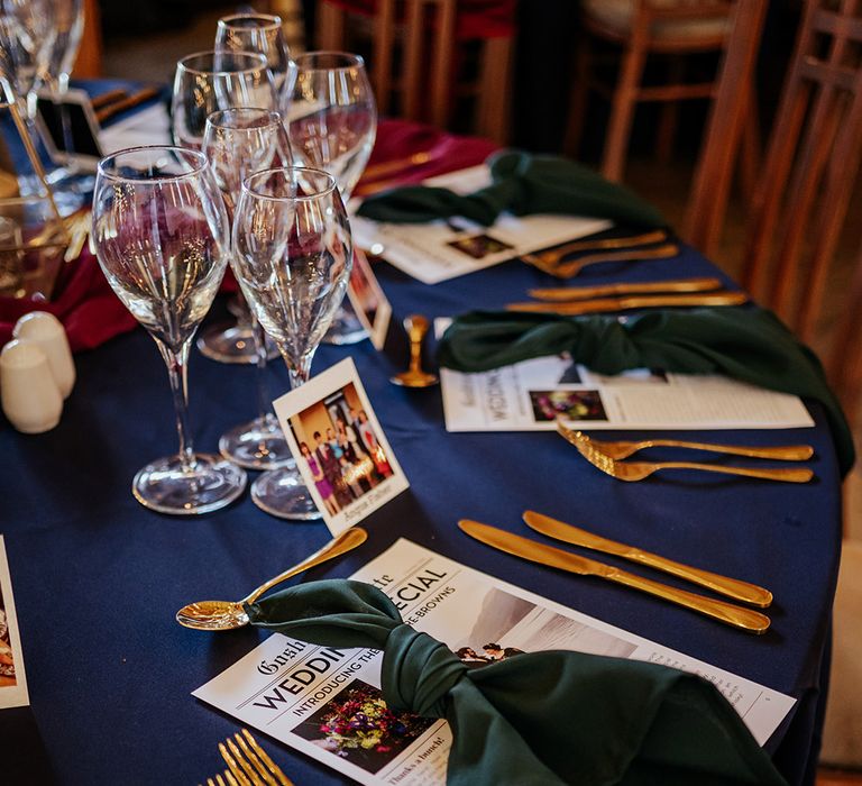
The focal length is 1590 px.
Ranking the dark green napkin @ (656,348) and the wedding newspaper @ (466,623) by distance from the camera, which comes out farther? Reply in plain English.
It's the dark green napkin.

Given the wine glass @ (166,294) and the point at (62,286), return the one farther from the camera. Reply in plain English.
The point at (62,286) is the farther one.

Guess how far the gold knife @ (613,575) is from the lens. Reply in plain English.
I'd say 35.2 inches.

